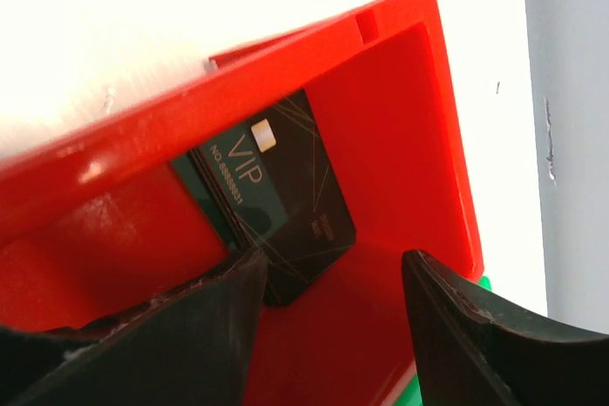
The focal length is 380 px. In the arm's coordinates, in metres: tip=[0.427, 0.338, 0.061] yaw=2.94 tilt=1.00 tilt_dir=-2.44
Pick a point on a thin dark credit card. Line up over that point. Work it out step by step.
Thin dark credit card: at (256, 174)
Where the gripper would land: (290, 241)
Error right in the picture ~ -0.016 m
Error up in the picture ~ 0.030 m
Picture right, in the arm's axes = (cos(yaw), sin(yaw)) = (cos(2.94), sin(2.94)) = (-0.980, 0.200)
Picture up, in the arm's axes = (-sin(yaw), cos(yaw)) = (-0.200, -0.980)
Move = error right * picture right + error up * picture up = -0.016 * (-0.980, 0.200) + 0.030 * (-0.200, -0.980) = (0.010, -0.033) m
New position = tip + move = (0.427, 0.338) + (0.010, -0.033) = (0.437, 0.305) m
Distance to move = sqrt(0.010**2 + (-0.033)**2) = 0.034 m
Lined up already (within 0.02 m)? 0.034 >= 0.02, so no
